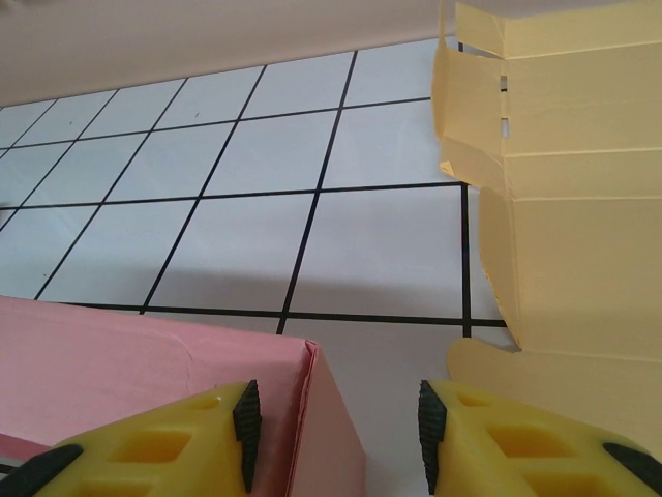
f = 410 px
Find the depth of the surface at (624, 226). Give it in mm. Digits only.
213

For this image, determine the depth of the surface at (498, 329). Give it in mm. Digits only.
199

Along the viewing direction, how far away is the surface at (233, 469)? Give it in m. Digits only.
0.076

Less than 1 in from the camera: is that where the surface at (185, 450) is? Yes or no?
No.

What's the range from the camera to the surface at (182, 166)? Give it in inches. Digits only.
14.1

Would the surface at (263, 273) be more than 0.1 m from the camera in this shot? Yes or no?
Yes.

